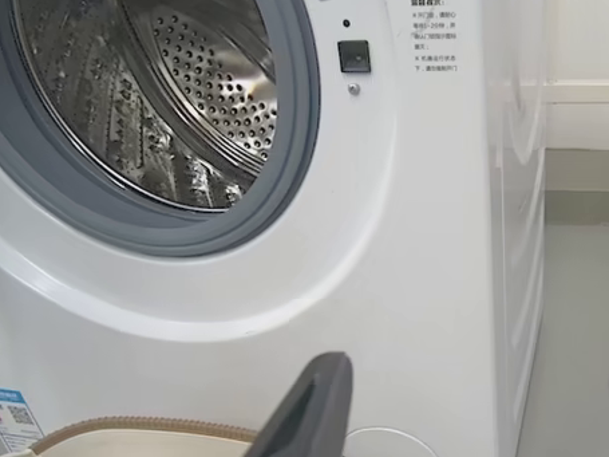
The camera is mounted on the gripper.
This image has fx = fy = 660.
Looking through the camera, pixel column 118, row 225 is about 60.0 cm away.
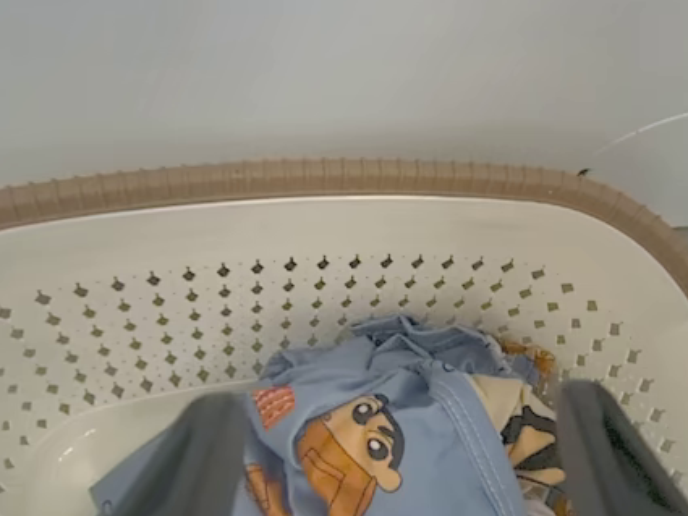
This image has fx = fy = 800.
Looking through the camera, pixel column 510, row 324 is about 31.8 cm away.
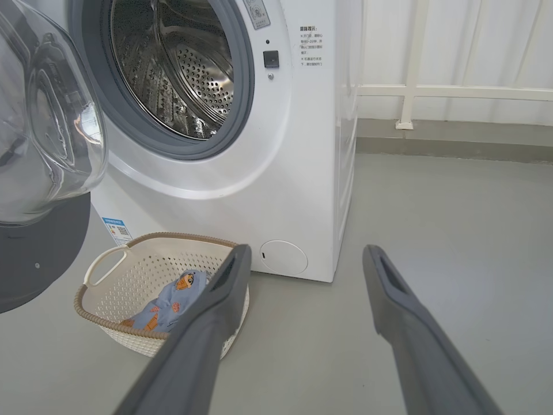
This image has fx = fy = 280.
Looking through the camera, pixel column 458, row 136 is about 102.5 cm away.
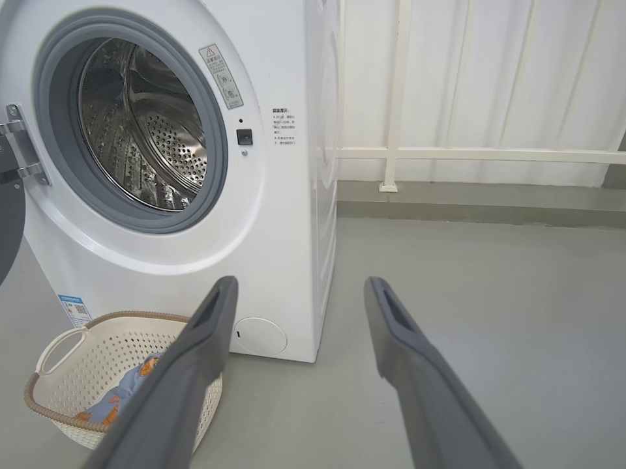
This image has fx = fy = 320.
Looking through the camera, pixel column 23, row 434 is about 50.0 cm away.
